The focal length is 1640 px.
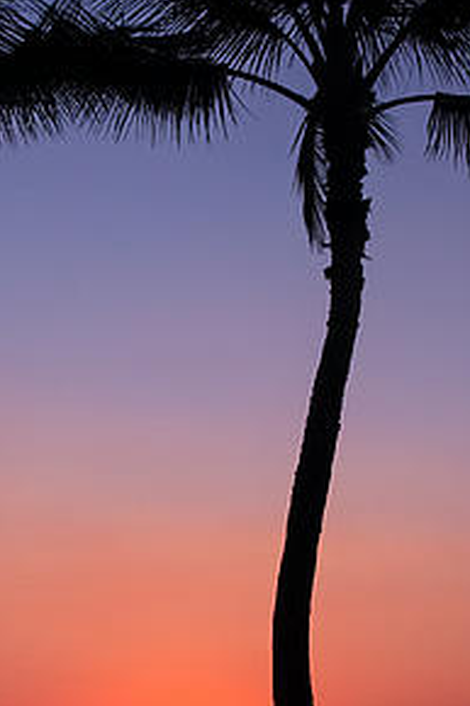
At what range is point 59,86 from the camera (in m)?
16.8

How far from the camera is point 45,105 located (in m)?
17.3

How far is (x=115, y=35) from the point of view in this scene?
16.5 metres

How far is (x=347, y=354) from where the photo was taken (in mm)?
15457

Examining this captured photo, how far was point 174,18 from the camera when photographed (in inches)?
653
